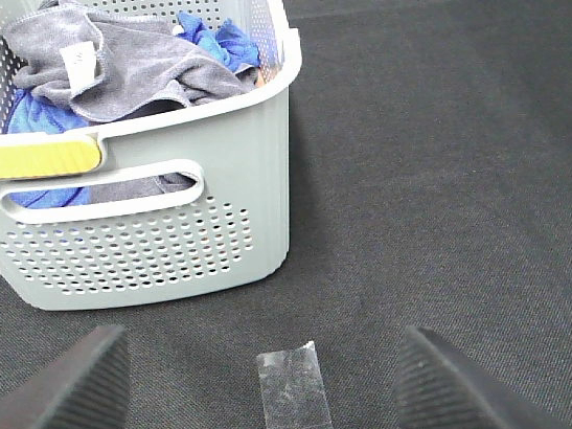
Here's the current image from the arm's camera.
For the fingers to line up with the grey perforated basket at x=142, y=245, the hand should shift 3.2 in left.
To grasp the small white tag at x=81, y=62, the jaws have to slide left.
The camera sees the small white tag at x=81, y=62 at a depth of 16.5 in.
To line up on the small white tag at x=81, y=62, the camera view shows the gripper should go up.
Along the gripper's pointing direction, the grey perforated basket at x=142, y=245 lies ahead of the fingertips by 8.9 in.
